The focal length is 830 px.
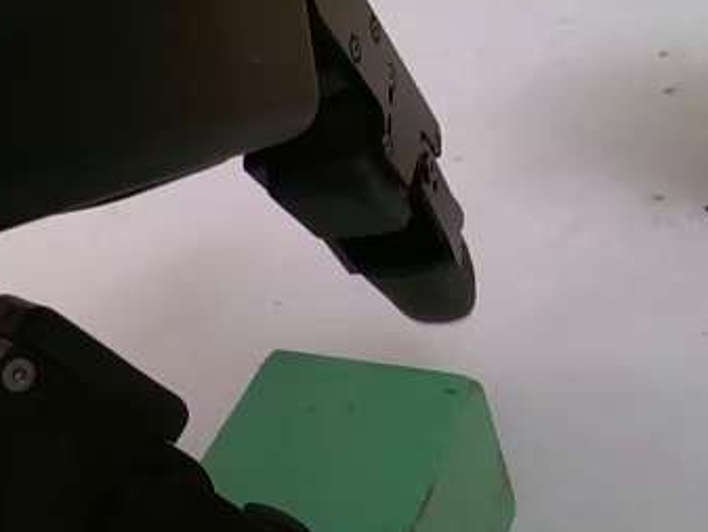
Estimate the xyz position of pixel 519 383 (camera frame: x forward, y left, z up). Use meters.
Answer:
(0.219, -0.042, -0.031)

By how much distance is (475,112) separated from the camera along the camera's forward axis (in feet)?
0.970

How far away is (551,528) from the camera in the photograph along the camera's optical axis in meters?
0.185

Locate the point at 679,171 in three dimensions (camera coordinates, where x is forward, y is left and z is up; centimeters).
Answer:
(25.6, -9.4, 2.7)

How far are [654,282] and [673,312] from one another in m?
0.011

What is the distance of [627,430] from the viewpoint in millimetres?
201

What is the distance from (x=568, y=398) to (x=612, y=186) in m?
0.078

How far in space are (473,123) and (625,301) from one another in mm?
91

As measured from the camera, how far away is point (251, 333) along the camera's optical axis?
0.834 ft

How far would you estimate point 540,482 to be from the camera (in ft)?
0.637

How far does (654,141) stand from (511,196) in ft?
0.147

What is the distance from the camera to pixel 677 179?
0.254 meters

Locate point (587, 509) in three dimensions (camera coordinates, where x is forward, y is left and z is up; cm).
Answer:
(18.7, -5.1, -5.4)

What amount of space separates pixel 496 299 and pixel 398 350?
0.032m

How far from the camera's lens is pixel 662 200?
251 mm

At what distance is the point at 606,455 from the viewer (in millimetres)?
197

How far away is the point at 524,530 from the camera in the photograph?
0.610 ft

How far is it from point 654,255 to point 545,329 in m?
0.037
